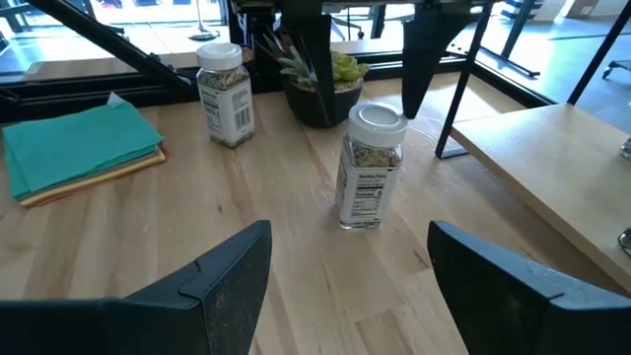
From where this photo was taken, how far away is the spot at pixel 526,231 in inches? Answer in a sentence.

In camera coordinates, the spot at pixel 526,231 has a depth of 12.0 inches.

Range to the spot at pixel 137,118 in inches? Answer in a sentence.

From where the picture was taken, the spot at pixel 137,118 is about 14.8 inches away.

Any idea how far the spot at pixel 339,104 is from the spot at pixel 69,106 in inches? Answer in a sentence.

The distance of the spot at pixel 339,104 from the spot at pixel 69,106 is about 13.4 inches.

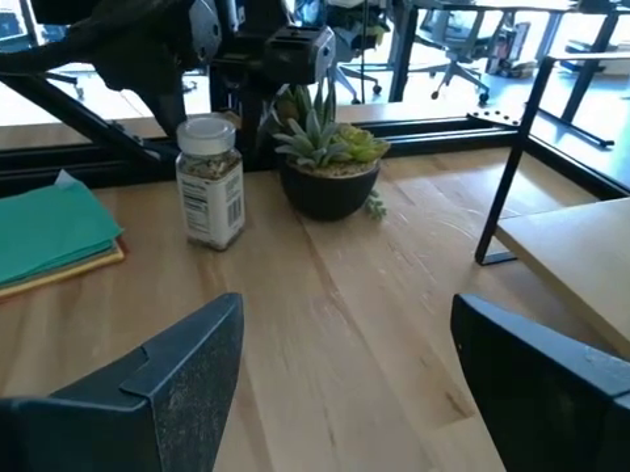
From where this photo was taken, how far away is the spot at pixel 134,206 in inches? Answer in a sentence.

In camera coordinates, the spot at pixel 134,206 has a depth of 16.9 inches.

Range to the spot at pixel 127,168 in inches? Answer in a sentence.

From where the picture was taken, the spot at pixel 127,168 is about 17.8 inches away.

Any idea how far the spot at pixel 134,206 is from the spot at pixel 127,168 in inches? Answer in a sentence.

The distance of the spot at pixel 134,206 from the spot at pixel 127,168 is about 2.0 inches.

